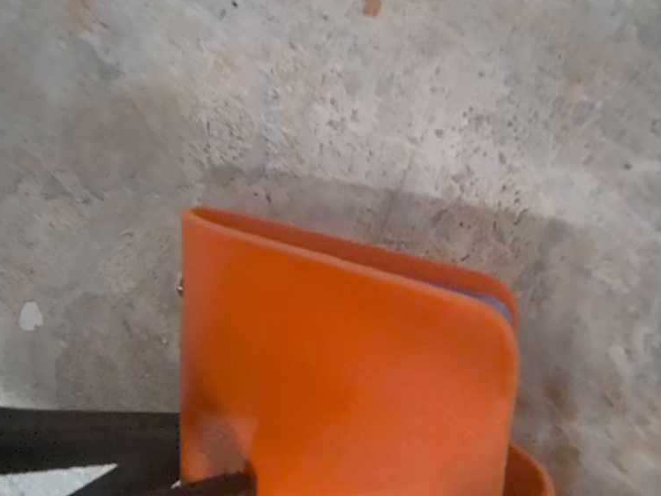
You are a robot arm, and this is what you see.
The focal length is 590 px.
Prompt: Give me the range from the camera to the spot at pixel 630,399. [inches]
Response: Its depth is about 4.0 in.

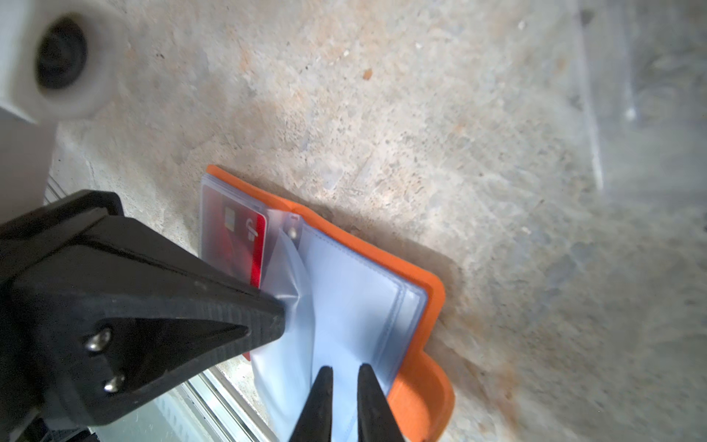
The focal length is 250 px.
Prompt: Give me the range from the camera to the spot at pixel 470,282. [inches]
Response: Its depth is about 3.5 in.

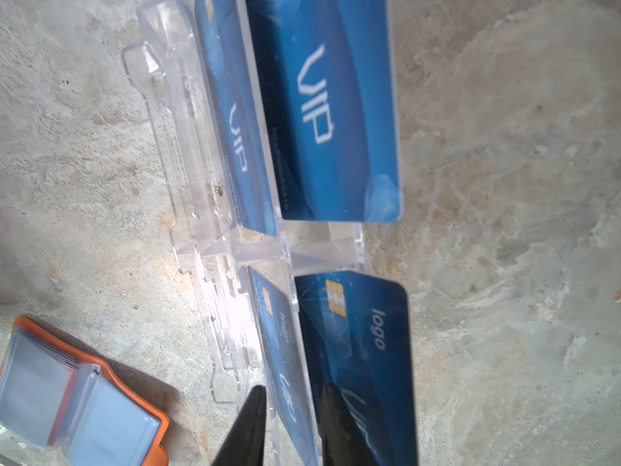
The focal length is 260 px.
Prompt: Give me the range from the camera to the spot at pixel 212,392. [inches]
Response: Its depth is about 7.8 in.

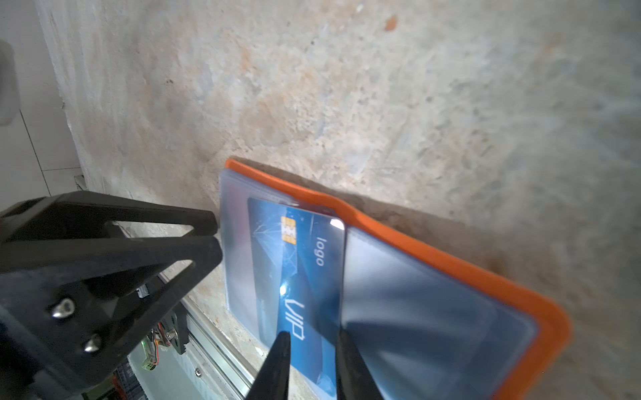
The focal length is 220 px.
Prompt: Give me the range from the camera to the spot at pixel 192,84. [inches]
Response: Its depth is about 5.3 in.

